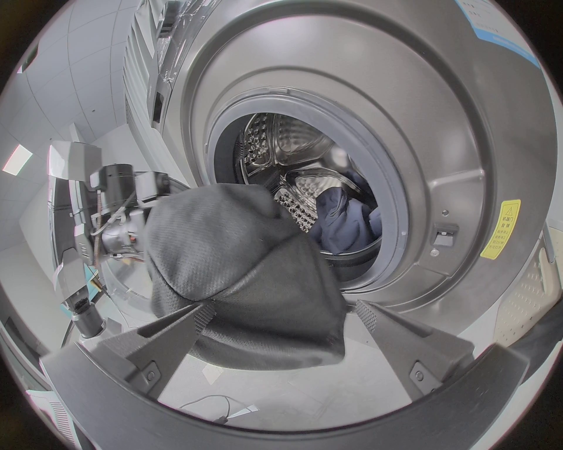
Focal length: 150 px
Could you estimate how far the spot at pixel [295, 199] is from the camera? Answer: 56.8 centimetres
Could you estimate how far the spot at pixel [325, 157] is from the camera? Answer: 40.4 centimetres
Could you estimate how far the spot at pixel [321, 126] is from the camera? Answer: 9.9 centimetres
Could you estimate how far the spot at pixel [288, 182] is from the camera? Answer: 57.1 centimetres
